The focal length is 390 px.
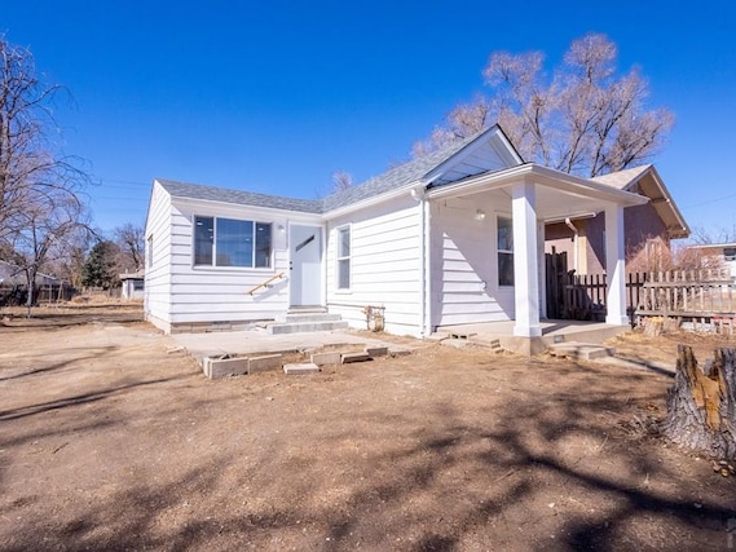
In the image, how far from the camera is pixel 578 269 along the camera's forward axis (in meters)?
13.5

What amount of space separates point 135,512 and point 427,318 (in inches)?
232

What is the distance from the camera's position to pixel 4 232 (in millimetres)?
11353

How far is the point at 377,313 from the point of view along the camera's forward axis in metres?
8.56

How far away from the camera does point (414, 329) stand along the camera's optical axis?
7653 millimetres

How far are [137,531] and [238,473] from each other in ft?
2.18

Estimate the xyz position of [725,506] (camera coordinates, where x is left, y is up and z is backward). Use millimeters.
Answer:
(-1835, -1185, -2034)

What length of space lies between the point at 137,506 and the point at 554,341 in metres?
6.17

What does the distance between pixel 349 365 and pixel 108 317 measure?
1373cm

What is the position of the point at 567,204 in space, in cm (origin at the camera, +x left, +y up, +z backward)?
(-441, 157, -873)

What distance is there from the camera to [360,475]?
244 cm

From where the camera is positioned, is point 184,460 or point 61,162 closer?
point 184,460

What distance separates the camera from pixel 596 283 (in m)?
9.87

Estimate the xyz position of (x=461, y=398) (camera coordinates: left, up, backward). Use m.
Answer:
(-0.94, -1.24, -3.97)

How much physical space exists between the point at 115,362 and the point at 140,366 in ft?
2.05

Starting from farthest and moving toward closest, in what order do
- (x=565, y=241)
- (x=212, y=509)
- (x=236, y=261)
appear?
(x=565, y=241) > (x=236, y=261) > (x=212, y=509)

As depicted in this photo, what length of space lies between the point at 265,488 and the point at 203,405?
1883 mm

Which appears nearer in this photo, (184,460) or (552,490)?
(552,490)

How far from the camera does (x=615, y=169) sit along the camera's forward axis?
22123 millimetres

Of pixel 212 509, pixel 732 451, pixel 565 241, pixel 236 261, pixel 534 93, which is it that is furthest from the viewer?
pixel 534 93

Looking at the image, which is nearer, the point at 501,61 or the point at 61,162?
the point at 61,162

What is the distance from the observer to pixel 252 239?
379 inches

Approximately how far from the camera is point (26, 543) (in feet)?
5.95
